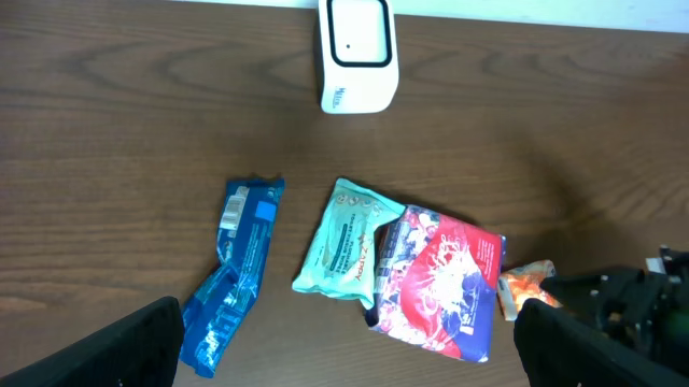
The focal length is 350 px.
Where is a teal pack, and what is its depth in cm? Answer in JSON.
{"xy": [336, 275], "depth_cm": 33.4}
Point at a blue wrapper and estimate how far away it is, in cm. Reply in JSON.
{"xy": [219, 305], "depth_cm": 30.2}
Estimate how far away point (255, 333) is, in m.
0.330
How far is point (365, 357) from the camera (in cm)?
34.8
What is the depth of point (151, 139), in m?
0.365
